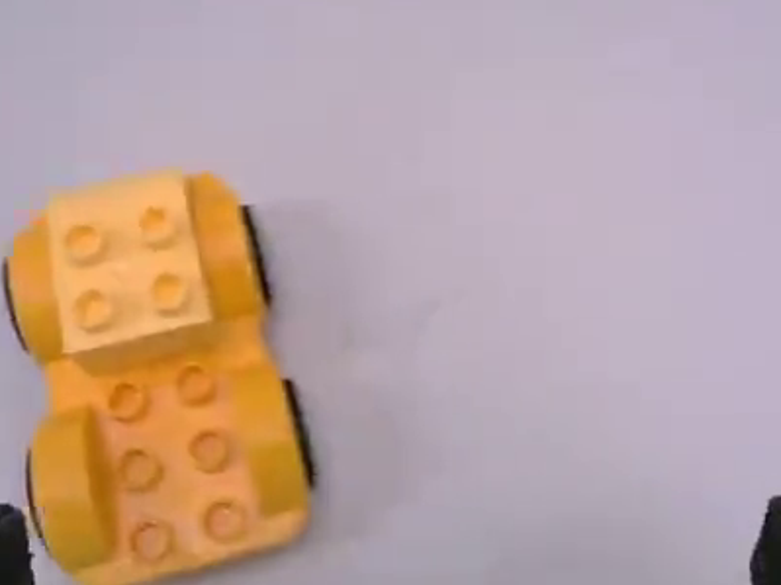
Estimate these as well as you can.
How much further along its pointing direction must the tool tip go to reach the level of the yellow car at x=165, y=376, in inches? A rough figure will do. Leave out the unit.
3
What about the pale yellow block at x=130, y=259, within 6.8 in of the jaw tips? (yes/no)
yes
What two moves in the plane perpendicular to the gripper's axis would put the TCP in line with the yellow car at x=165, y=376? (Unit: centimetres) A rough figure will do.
left by 5, down by 3
